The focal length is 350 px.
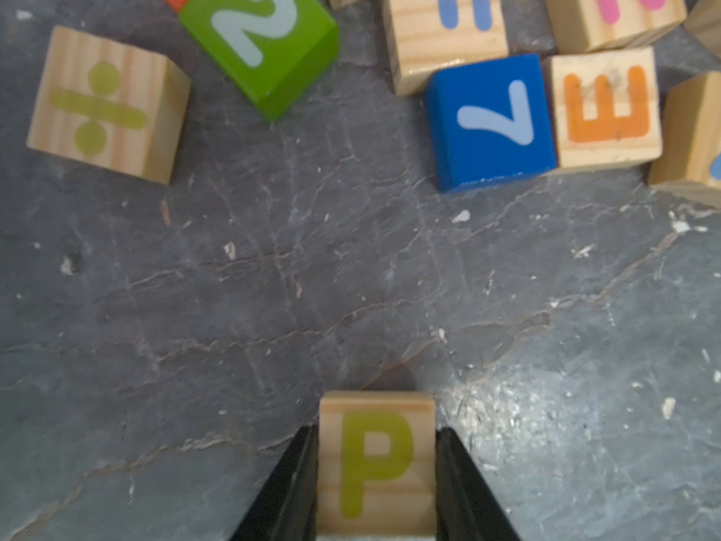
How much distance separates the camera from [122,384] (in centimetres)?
10.7

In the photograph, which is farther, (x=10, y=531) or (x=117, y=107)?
(x=10, y=531)

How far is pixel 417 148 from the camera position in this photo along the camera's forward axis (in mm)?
105

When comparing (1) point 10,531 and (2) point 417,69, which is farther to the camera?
(1) point 10,531

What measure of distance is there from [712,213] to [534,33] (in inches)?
3.12

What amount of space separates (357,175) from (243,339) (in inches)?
2.28

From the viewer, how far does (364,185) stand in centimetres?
10.5

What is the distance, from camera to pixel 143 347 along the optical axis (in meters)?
0.107

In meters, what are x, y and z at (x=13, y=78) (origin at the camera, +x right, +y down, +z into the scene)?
(-0.100, -0.052, 0.102)

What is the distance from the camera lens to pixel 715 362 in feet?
0.361

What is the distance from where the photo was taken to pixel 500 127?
91 millimetres

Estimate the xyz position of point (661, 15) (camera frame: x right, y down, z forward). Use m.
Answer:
(0.084, -0.066, 0.090)

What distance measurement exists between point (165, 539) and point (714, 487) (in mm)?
174

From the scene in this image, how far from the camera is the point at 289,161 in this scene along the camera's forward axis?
4.11 inches

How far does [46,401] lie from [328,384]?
8.3cm

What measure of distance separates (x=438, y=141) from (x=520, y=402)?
0.261 ft

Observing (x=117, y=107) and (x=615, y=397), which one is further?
(x=615, y=397)

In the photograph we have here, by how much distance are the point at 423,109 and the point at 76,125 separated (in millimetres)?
93

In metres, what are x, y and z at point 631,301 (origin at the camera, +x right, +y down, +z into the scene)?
(0.087, 0.009, 0.108)

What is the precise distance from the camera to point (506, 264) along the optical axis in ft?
0.352

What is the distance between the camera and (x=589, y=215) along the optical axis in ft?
0.351
